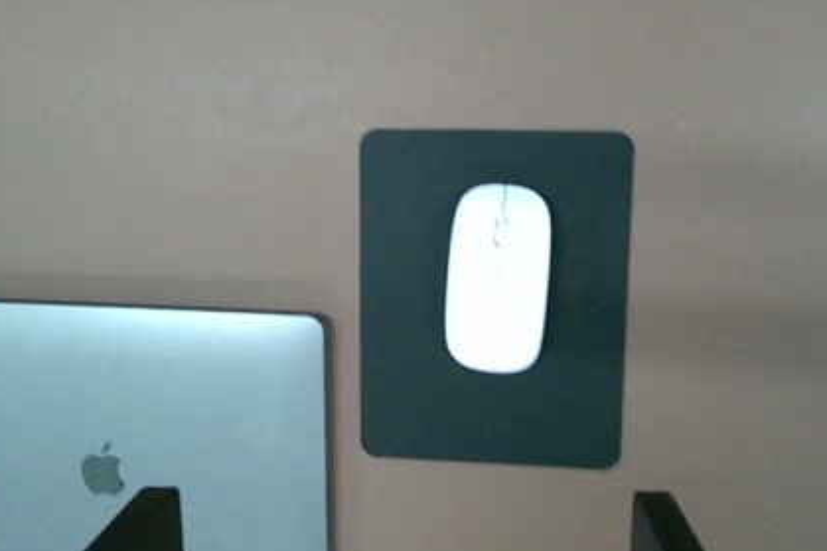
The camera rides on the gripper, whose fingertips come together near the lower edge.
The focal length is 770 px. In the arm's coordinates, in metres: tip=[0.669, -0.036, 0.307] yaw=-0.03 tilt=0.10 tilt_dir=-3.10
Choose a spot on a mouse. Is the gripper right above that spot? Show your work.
Mouse: pixel (502, 232)
Going straight down, the gripper lands at: (485, 299)
Gap right in the image ~ 0.010 m
Gap up in the image ~ 0.039 m
Image right, in the arm's axes = (cos(yaw), sin(yaw)) = (cos(-0.03), sin(-0.03)) = (1.000, -0.030)
Image up, in the arm's axes = (-sin(yaw), cos(yaw)) = (0.030, 1.000)
Move = gap right * image right + gap up * image up = 0.010 * (1.000, -0.030) + 0.039 * (0.030, 1.000) = (0.011, 0.039) m
New position = tip + move = (0.669, -0.036) + (0.011, 0.039) = (0.680, 0.003) m
Length of the move = sqrt(0.011**2 + 0.039**2) = 0.041 m
Lined up (within 0.02 m)? 0.041 >= 0.02, so no
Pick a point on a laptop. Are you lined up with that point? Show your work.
Laptop: pixel (34, 411)
Going straight down, the gripper lands at: (485, 299)
Gap right in the image ~ -0.300 m
Gap up in the image ~ -0.077 m
Image right, in the arm's axes = (cos(yaw), sin(yaw)) = (cos(-0.03), sin(-0.03)) = (1.000, -0.030)
Image up, in the arm's axes = (-sin(yaw), cos(yaw)) = (0.030, 1.000)
Move = gap right * image right + gap up * image up = -0.300 * (1.000, -0.030) + (-0.077) * (0.030, 1.000) = (-0.302, -0.068) m
New position = tip + move = (0.669, -0.036) + (-0.302, -0.068) = (0.367, -0.104) m
Length of the move = sqrt((-0.302)**2 + (-0.068)**2) = 0.310 m
Lined up (within 0.02 m)? 0.310 >= 0.02, so no
